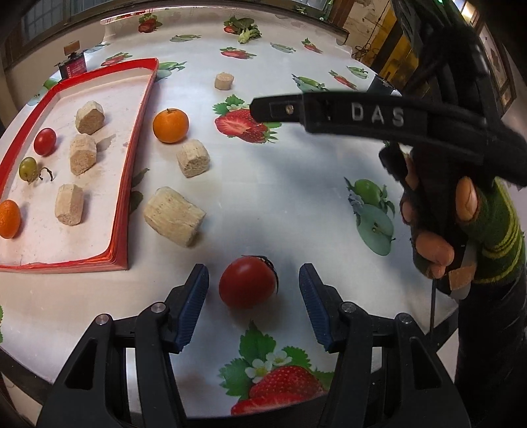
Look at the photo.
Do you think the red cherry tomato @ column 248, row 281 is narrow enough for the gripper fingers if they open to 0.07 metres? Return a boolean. True
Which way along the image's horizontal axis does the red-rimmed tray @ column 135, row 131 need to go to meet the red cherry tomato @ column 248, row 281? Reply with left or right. Right.
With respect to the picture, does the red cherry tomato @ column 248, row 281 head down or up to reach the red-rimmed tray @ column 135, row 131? Up.
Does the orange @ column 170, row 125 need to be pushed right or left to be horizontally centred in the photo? Right.
